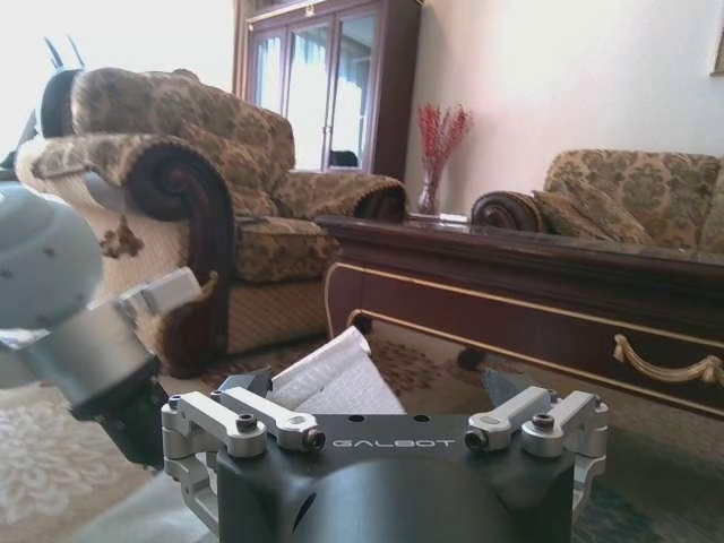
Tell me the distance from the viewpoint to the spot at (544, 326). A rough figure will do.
73 cm
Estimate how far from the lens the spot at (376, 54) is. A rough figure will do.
300 cm
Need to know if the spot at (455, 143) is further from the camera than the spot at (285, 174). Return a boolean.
true
